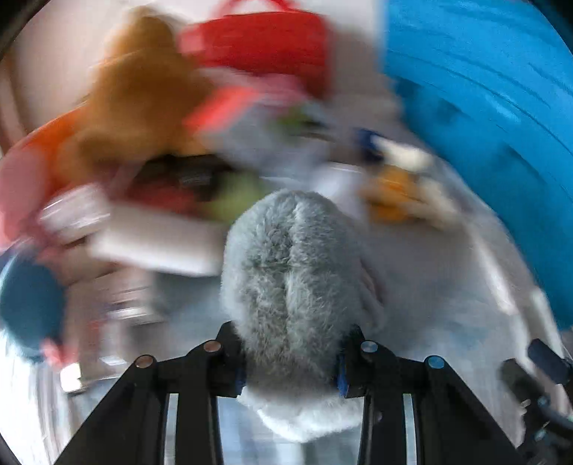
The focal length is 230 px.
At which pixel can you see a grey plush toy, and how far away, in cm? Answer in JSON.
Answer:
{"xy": [292, 275], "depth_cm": 8.7}

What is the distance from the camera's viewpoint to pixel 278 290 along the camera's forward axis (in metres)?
0.087

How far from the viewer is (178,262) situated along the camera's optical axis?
5.83 inches

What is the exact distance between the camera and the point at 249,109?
128 mm

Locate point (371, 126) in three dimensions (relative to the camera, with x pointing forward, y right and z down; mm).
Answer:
(359, 151, -190)

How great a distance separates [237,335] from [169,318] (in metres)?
0.102

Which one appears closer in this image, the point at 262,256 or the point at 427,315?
the point at 262,256

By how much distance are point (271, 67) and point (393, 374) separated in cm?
43.5

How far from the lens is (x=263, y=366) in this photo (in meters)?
0.077

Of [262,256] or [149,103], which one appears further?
[149,103]

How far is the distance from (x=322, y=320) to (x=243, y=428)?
10.1 cm

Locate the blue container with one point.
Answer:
(493,123)

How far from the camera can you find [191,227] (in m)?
0.155

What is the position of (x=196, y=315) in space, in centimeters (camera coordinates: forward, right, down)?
(15.9, -7.0, 6.3)

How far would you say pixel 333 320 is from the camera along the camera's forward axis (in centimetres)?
8.2

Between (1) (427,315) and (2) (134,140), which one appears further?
(1) (427,315)

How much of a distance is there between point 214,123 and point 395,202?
17.3 cm

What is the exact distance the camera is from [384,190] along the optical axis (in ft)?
0.669

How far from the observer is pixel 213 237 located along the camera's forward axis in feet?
0.532
